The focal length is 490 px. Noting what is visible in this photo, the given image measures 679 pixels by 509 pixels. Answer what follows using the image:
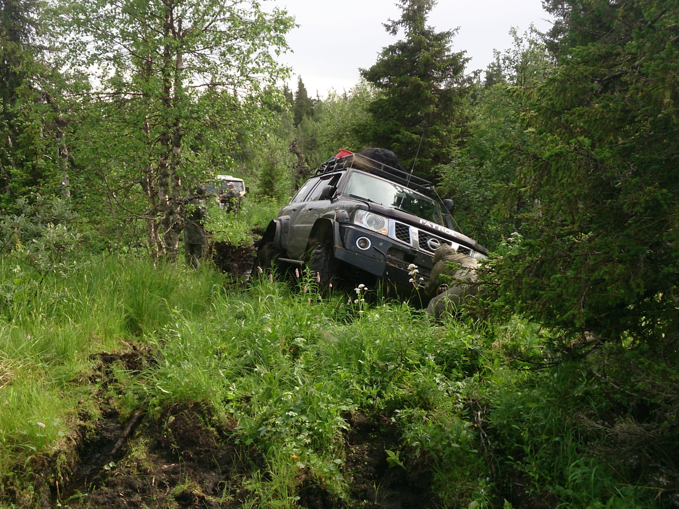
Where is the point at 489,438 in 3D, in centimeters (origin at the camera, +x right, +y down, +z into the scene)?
(87, 107, 287)

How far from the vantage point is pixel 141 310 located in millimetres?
4836

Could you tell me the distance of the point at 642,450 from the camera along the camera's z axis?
2.36m

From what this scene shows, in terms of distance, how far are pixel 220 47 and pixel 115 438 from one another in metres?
5.28

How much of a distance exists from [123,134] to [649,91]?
19.7 ft

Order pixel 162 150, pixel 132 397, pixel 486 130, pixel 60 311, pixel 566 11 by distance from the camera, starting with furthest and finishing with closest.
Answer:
pixel 486 130 → pixel 162 150 → pixel 566 11 → pixel 60 311 → pixel 132 397

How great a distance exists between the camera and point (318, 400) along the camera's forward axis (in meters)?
3.21

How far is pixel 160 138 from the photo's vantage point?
254 inches

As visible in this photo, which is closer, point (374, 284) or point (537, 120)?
point (537, 120)

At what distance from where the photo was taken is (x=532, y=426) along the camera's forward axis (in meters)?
2.82

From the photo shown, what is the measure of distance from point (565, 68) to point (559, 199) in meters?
0.72

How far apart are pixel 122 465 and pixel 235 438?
668 mm

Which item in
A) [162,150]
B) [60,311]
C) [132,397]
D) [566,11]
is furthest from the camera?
[162,150]

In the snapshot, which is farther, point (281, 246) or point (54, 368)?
point (281, 246)

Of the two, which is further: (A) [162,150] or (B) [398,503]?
(A) [162,150]

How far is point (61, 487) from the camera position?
106 inches

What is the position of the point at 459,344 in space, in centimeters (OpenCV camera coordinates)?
(91, 69, 377)

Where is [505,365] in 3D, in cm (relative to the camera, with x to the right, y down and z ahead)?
(116, 77, 344)

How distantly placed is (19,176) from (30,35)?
8646 millimetres

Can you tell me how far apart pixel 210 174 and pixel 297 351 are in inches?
149

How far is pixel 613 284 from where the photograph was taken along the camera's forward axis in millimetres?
2252

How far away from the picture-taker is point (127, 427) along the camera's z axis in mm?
3203

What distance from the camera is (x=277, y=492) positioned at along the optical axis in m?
2.64
